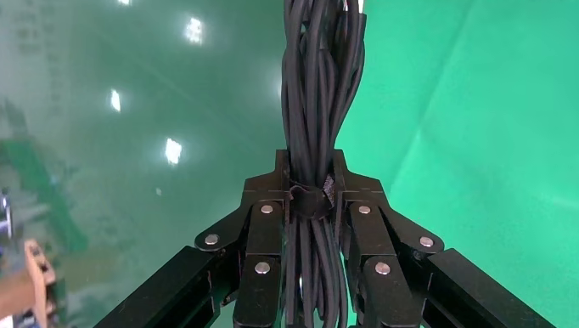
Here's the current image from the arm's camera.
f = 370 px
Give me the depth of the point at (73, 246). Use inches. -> roughly 43.3 inches
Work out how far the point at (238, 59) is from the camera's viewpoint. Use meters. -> roughly 0.507 meters
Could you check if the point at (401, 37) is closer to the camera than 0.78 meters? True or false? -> true
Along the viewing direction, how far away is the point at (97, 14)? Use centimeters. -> roughly 72.2 centimeters
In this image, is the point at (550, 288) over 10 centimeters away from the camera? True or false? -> true
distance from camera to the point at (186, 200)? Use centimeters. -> roughly 66.4 centimeters
